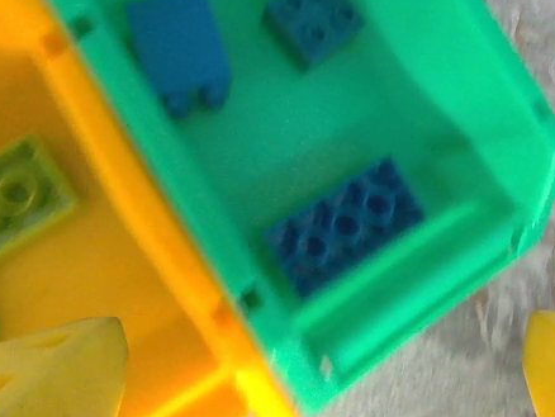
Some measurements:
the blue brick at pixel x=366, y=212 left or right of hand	Right.
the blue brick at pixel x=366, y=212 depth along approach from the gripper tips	10.5cm.
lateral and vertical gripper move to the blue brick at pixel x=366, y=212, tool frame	1.8cm right; 3.7cm down.
